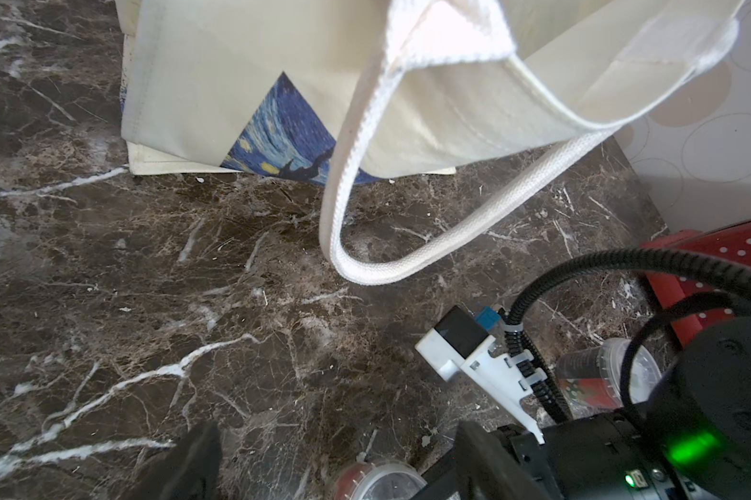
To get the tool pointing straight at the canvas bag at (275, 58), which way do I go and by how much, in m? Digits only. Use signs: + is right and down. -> -0.027, -0.097
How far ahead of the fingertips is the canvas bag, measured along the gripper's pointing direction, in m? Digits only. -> 0.102
